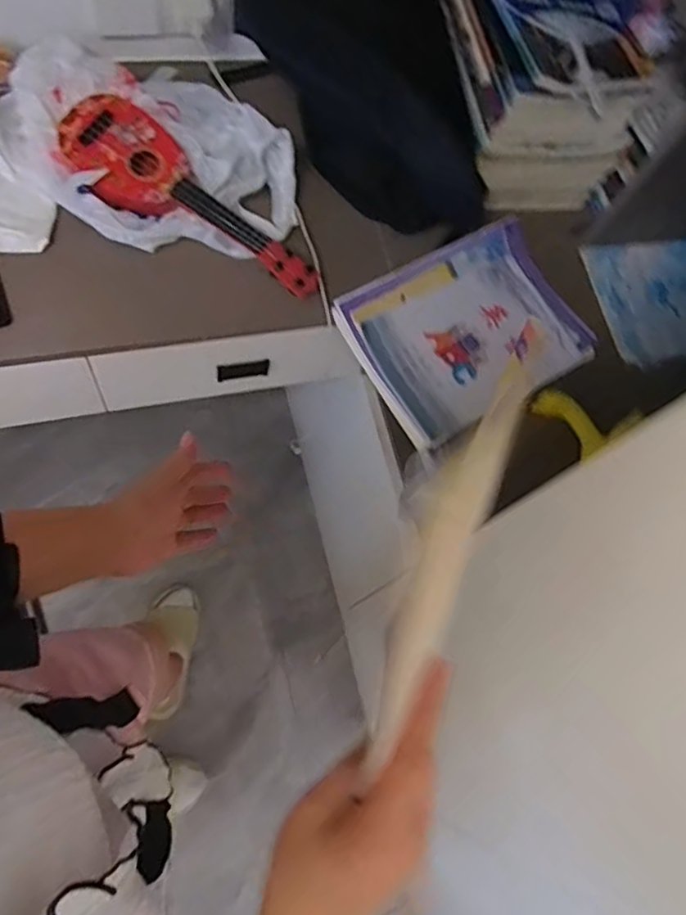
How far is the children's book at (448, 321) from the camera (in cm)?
84.9
